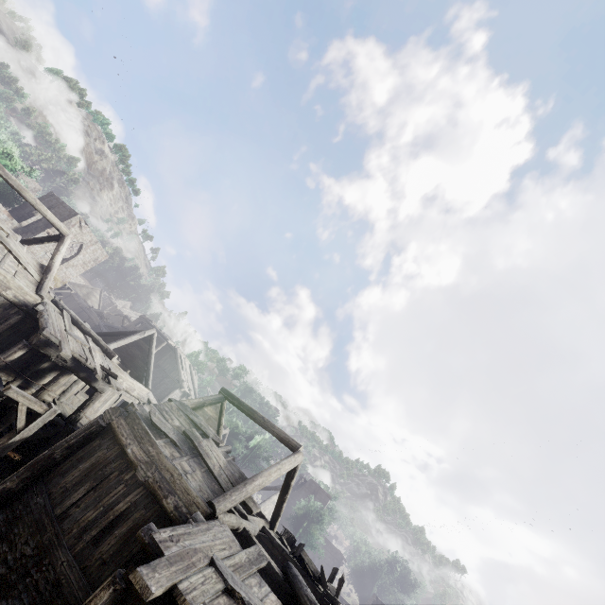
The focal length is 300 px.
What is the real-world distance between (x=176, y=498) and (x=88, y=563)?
2346 millimetres

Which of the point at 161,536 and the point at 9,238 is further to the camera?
the point at 9,238

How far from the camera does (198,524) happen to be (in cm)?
711

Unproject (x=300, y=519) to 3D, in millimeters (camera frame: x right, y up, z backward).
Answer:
(-297, -27298, -38062)

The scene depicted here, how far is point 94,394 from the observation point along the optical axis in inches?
610

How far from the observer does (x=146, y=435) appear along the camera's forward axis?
952 cm

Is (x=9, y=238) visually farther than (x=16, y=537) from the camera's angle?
Yes

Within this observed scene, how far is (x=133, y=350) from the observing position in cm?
2325

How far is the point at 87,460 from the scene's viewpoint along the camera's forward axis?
30.2 feet

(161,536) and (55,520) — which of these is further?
(55,520)

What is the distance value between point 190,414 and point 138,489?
10.8 feet

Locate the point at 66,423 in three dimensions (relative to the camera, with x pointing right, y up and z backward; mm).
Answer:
(-11433, -5843, -14664)

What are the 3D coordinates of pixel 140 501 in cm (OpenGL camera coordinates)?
(-447, -549, -834)

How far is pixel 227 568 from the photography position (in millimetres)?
6266

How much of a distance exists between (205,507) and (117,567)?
2.33 meters

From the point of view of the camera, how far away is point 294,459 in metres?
11.9

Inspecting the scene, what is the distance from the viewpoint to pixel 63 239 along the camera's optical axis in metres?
17.0

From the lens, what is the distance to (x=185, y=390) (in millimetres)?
39250

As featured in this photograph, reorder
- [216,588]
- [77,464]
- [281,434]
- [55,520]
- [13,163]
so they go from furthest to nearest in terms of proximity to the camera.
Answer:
[13,163] → [281,434] → [77,464] → [55,520] → [216,588]

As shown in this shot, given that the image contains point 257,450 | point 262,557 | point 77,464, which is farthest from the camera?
point 257,450

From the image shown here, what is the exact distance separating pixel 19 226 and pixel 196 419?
29.6 m

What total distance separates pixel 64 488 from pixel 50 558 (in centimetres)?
164

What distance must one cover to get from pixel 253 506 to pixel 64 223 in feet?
107
